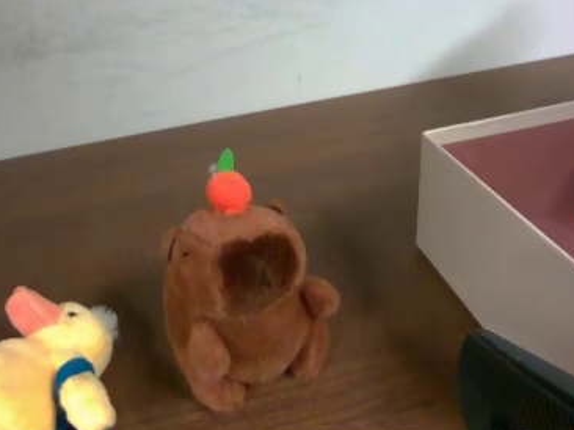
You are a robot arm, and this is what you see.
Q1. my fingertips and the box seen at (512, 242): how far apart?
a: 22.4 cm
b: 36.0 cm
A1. a: 22.4 cm

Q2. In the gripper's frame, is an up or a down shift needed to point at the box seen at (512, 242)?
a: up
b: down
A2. b: down

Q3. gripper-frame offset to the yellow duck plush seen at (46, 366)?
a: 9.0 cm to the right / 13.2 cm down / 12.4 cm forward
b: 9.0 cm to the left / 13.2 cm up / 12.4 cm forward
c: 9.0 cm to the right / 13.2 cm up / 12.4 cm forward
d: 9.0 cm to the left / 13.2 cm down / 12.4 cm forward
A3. d: 9.0 cm to the left / 13.2 cm down / 12.4 cm forward

